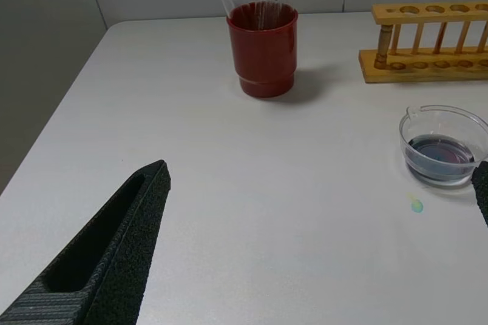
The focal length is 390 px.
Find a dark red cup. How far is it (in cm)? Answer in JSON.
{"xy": [261, 46], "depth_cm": 43.6}
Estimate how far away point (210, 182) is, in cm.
39.0
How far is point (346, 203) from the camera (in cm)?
36.7
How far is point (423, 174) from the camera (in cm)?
38.3
